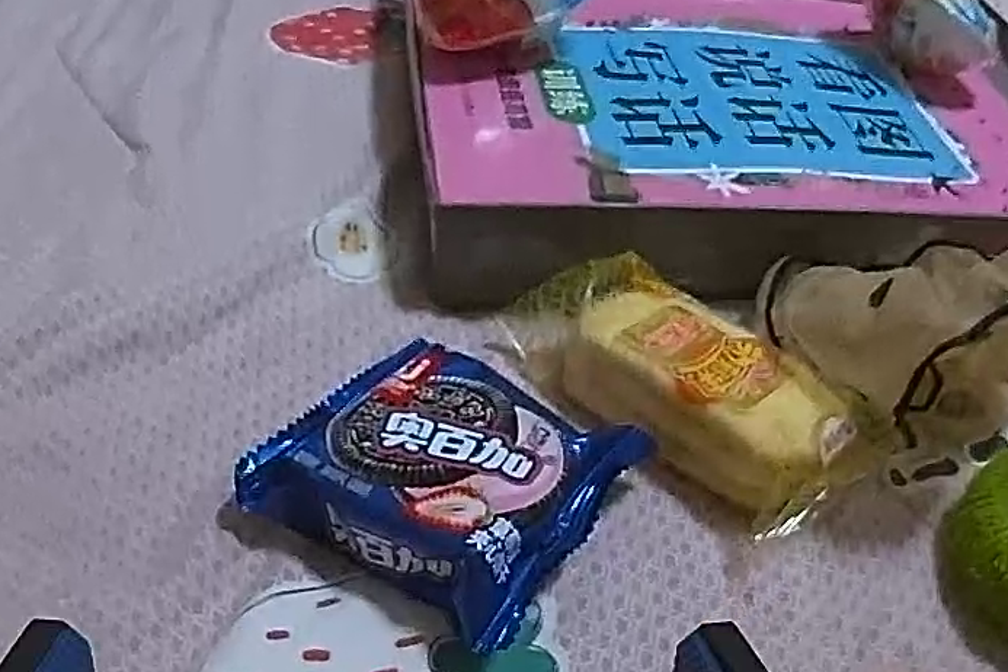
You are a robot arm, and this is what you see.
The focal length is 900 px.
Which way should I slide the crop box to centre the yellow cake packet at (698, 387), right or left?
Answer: Right.
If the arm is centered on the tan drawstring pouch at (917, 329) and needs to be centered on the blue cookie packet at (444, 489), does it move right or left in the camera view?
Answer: Left.
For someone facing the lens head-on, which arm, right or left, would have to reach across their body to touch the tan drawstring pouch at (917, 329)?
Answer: Right.
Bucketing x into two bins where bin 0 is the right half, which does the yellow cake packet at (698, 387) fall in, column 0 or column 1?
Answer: Column 0.
